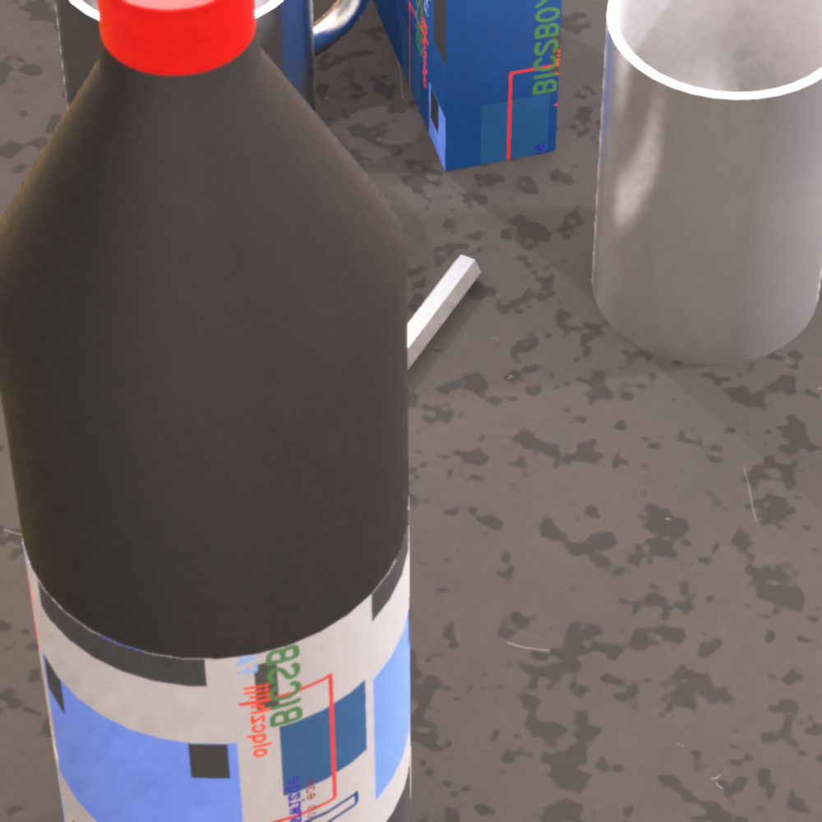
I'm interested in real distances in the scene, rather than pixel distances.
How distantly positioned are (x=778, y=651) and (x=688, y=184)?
0.14m

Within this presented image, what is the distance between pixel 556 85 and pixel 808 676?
23.3cm

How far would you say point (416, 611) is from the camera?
0.85m

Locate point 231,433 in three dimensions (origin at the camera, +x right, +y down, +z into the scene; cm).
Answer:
(-3.6, 0.5, 59.0)

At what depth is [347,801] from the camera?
0.70 m

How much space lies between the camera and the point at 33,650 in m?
0.84

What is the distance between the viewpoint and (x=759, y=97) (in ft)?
2.75

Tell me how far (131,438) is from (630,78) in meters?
0.31

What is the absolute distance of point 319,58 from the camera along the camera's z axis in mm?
1020

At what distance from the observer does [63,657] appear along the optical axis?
2.183ft

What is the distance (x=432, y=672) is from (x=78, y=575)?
0.22m

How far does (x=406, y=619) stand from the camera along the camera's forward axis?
2.256ft

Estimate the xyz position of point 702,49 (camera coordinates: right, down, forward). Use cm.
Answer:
(9.0, -11.2, 91.5)

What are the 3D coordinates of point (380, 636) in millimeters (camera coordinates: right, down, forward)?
(-7, 51, 668)

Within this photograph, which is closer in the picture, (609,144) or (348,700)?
(348,700)

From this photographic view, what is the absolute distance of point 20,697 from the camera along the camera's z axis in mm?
829

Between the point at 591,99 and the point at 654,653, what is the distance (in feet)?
0.79

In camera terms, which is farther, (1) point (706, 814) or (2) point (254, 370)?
(1) point (706, 814)

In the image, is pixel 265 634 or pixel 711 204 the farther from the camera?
pixel 711 204

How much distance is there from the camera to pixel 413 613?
84.9 centimetres

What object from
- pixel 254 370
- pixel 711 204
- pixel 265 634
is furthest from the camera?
pixel 711 204

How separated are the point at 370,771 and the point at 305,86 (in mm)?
318

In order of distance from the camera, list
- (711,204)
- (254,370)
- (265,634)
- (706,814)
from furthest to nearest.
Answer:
(711,204), (706,814), (265,634), (254,370)
